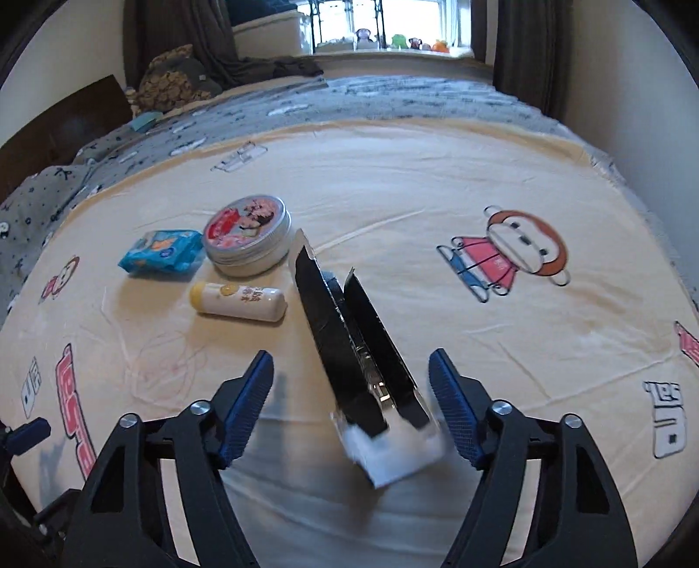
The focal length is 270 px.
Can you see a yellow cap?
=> Yes
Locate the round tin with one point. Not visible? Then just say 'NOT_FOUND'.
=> (247, 236)
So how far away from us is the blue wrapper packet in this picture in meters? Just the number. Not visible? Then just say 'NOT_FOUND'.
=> 0.178
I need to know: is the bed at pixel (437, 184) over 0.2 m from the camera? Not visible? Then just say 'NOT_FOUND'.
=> Yes
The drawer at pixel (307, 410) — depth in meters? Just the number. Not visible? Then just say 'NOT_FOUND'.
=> NOT_FOUND
